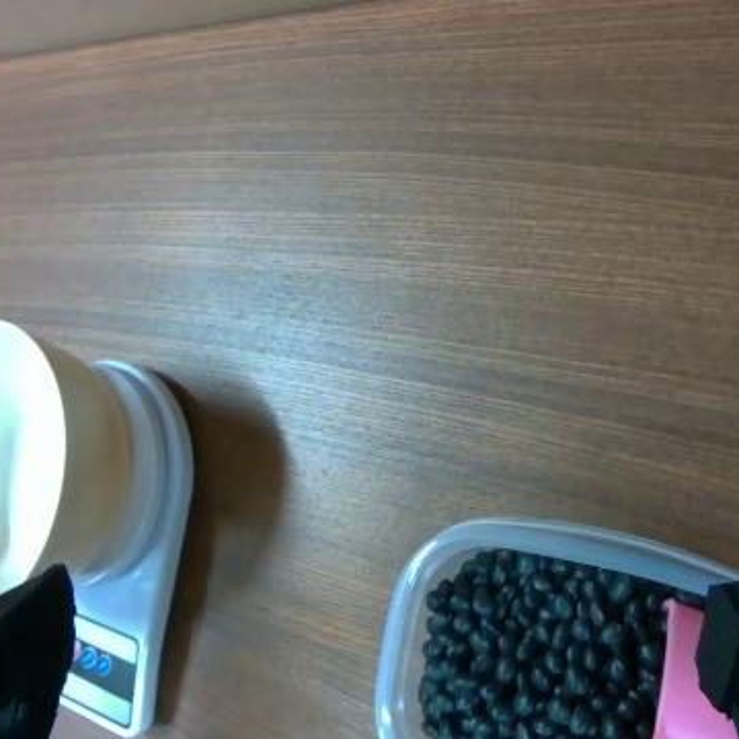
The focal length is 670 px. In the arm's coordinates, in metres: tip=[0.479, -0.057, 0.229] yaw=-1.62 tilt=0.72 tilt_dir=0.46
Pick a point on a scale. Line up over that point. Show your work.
Scale: at (124, 584)
Where the gripper would land: (577, 538)
Gap right in the image ≈ -0.276 m
Gap up in the image ≈ -0.041 m
Image right, in the arm's axes = (cos(yaw), sin(yaw)) = (cos(-1.62), sin(-1.62)) = (-0.049, -0.999)
Image up, in the arm's axes = (-sin(yaw), cos(yaw)) = (0.999, -0.049)
Move = gap right * image right + gap up * image up = -0.276 * (-0.049, -0.999) + (-0.041) * (0.999, -0.049) = (-0.027, 0.278) m
New position = tip + move = (0.479, -0.057) + (-0.027, 0.278) = (0.452, 0.221) m
Length of the move = sqrt((-0.027)^2 + 0.278^2) = 0.279 m
Lined up already (within 0.02 m)? 0.279 >= 0.02, so no
